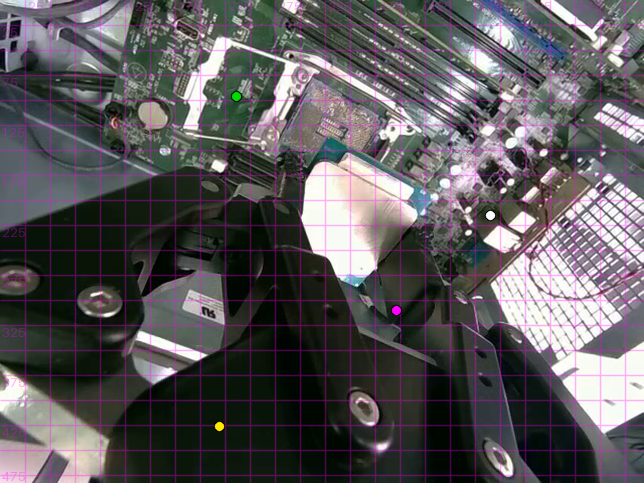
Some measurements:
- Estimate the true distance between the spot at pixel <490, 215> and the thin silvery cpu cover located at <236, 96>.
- Around 20.7 centimetres.
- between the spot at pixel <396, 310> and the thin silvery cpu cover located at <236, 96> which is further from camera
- The thin silvery cpu cover located at <236, 96>.
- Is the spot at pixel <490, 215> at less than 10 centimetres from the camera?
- No.
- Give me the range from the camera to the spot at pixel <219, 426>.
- Around 5.6 centimetres.
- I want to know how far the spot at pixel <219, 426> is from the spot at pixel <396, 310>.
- Around 9.1 centimetres.
